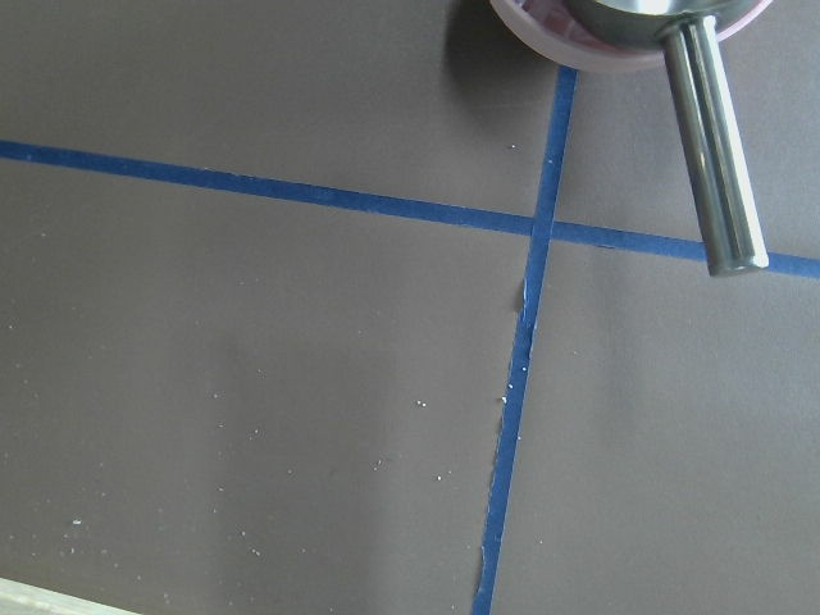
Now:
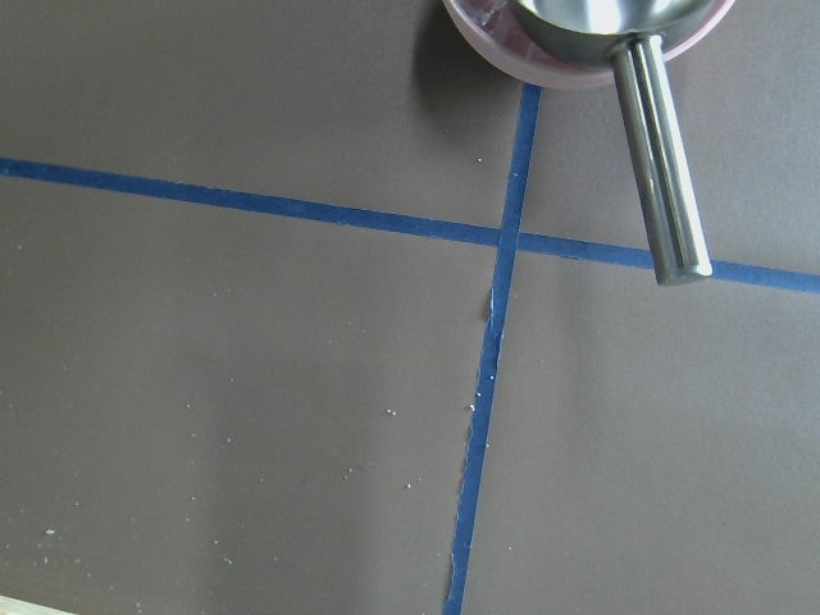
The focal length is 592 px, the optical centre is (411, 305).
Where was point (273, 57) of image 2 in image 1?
[301, 39]
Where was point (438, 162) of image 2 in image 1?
[470, 148]
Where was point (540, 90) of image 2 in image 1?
[576, 73]
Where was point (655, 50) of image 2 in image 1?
[709, 31]
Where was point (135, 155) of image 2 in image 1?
[160, 141]
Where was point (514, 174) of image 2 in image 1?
[548, 161]
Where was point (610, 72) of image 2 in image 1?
[659, 54]
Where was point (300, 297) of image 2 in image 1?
[329, 287]
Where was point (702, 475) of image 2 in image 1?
[738, 470]
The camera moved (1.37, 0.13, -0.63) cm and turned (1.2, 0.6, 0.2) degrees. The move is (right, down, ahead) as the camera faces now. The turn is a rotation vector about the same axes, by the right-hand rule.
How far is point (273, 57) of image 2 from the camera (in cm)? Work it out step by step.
In image 1: (301, 39)
Lens distortion: small
Without the rotation = (301, 39) rotated by (-1.2, -0.6, -0.2) degrees = (295, 54)
Parallax in x = 295 − 273 = 22 px
Pixels from centre = 295 − 411 = -116 px
Depth = (focal length × move right − pixels from centre × move ahead) / parallax = (592 × 1.37 − (-116) × (-0.63)) / 22 = (811.04 − 73.08) / 22 = 737.96 / 22 = 33.5 cm
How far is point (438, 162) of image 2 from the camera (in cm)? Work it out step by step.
In image 1: (470, 148)
Lens distortion: small
Without the rotation = (470, 148) rotated by (-1.2, -0.6, -0.2) degrees = (463, 161)
Parallax in x = 463 − 438 = 25 px
Pixels from centre = 463 − 411 = 52 px
Depth = (focal length × move right − pixels from centre × move ahead) / parallax = (592 × 1.37 − 52 × (-0.63)) / 25 = (811.04 − (-32.76)) / 25 = 843.8 / 25 = 33.8 cm
